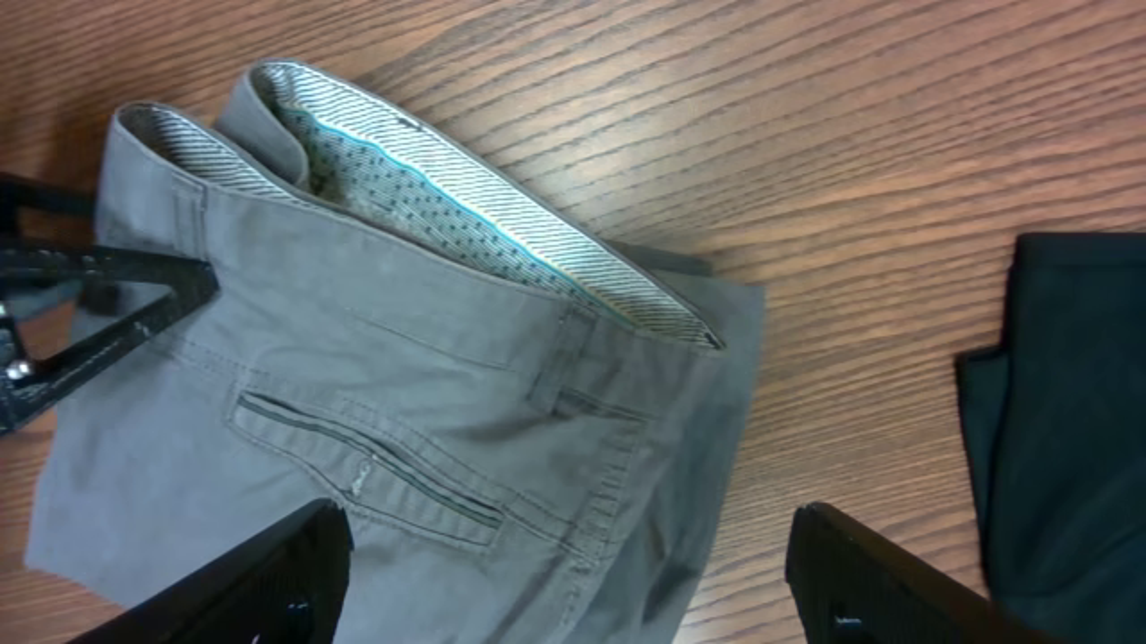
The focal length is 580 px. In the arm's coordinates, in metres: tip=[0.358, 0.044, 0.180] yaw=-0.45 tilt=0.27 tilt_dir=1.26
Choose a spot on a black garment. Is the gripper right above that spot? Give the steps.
Black garment: pixel (1051, 387)
Spot straight below the gripper: (584, 333)
Error right in the image ≈ 0.213 m
Error up in the image ≈ -0.022 m
Image right, in the arm's axes = (cos(yaw), sin(yaw)) = (cos(-0.45), sin(-0.45)) = (0.900, -0.435)
Image up, in the arm's axes = (-sin(yaw), cos(yaw)) = (0.435, 0.900)
Move = error right × image right + error up × image up = 0.213 × (0.900, -0.435) + (-0.022) × (0.435, 0.900) = (0.182, -0.112) m
Goal = tip + move = (0.358, 0.044) + (0.182, -0.112) = (0.540, -0.068) m
Distance to move = √(0.182² + (-0.112)²) = 0.214 m
Lined up (within 0.02 m)? 0.214 ≥ 0.02, so no
